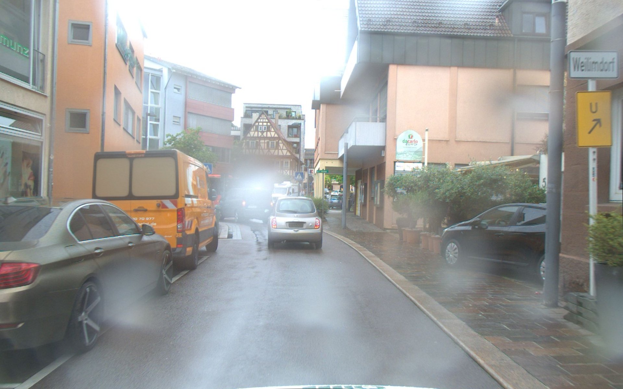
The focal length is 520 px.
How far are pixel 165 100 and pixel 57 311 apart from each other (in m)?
49.7

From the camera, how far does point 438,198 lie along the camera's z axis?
46.3ft

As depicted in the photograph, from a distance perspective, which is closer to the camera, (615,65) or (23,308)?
(23,308)

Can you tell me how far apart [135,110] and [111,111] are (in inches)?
323

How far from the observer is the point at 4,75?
37.4 feet

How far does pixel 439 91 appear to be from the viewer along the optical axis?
23714 mm

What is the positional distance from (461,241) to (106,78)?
13.3m

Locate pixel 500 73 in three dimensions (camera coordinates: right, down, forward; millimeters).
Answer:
(8339, -5110, 23735)

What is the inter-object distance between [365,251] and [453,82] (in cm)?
1223

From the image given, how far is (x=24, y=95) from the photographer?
39.7 ft

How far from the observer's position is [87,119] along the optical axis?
1761 cm

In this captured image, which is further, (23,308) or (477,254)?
(477,254)

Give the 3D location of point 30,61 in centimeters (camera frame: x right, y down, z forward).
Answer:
(-679, -294, 1241)

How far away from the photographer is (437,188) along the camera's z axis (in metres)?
13.5

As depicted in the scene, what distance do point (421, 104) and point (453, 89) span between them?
1.58 meters

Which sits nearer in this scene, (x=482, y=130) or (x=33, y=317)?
(x=33, y=317)

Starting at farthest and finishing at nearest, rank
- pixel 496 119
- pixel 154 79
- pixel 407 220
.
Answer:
pixel 154 79
pixel 496 119
pixel 407 220

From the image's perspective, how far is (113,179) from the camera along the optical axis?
9.67m

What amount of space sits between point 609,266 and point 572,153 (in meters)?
2.56

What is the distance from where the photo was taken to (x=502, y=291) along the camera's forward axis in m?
8.34

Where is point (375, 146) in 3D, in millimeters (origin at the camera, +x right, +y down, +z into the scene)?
(2796, -2001, 24637)

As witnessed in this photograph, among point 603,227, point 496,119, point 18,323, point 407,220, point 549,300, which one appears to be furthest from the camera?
point 496,119

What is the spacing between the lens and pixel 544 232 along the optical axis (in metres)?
6.03
